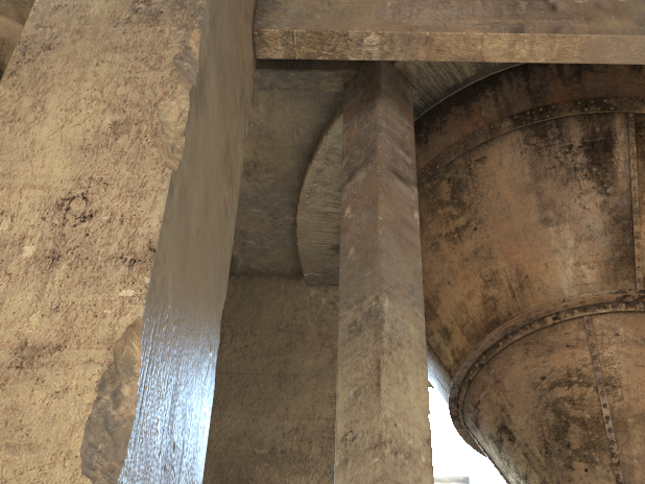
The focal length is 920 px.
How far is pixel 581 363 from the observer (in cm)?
519

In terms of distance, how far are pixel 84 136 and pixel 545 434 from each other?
334 centimetres

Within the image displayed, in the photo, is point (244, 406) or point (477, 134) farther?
point (244, 406)

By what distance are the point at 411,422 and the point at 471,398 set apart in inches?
73.4

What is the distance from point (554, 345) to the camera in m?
5.29

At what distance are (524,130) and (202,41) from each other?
2.82 m

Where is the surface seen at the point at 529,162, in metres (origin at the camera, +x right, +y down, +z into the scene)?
(1.28, -0.49, 5.68)

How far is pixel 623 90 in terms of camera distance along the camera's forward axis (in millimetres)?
5705

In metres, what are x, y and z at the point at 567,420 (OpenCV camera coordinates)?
(1.41, 1.03, 5.14)

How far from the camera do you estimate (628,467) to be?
16.2 feet

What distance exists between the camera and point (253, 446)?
20.6 ft

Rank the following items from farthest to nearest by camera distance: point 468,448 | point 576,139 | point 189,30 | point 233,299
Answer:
point 468,448 → point 233,299 → point 576,139 → point 189,30

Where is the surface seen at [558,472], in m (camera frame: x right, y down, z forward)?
(1.37, 1.32, 5.11)

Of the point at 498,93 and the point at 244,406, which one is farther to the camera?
the point at 244,406

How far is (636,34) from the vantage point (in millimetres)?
4993

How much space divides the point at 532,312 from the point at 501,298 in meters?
0.23

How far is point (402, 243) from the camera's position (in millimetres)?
4810

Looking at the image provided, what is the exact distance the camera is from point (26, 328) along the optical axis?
7.98ft

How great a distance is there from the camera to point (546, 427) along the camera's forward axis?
17.1 feet

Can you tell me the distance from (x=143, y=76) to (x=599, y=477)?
3.33 m

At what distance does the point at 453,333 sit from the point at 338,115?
1.64 meters

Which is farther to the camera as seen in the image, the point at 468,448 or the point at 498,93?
the point at 468,448

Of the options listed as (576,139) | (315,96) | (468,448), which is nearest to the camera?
(576,139)
